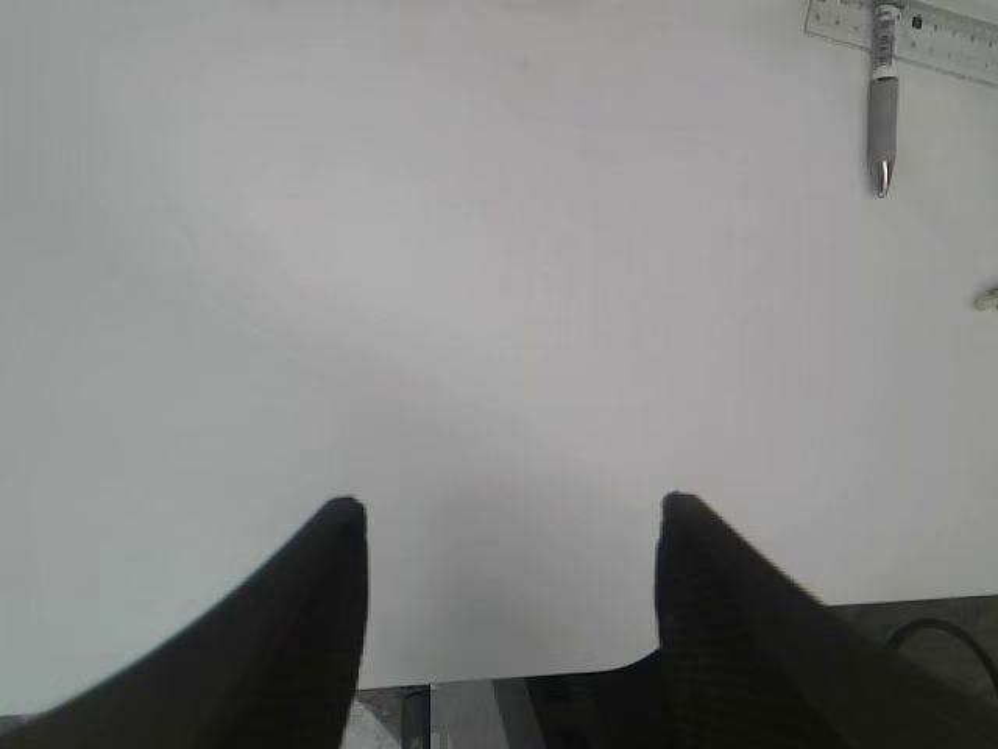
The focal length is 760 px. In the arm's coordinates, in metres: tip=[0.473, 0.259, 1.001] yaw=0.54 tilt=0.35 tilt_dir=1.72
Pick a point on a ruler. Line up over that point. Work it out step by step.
Ruler: pixel (941, 39)
Going straight down, the gripper lands at: (435, 394)
Offset right in the image ≈ 0.244 m
Offset up in the image ≈ 0.172 m
Image right, in the arm's axes = (cos(yaw), sin(yaw)) = (cos(0.54), sin(0.54)) = (0.858, 0.514)
Image up, in the arm's axes = (-sin(yaw), cos(yaw)) = (-0.514, 0.858)
Move = offset right × image right + offset up × image up = 0.244 × (0.858, 0.514) + 0.172 × (-0.514, 0.858) = (0.121, 0.273) m
New position = tip + move = (0.473, 0.259) + (0.121, 0.273) = (0.594, 0.532) m
Length of the move = √(0.121² + 0.273²) = 0.299 m
Lined up before moving (within 0.02 m)? 0.299 ≥ 0.02, so no
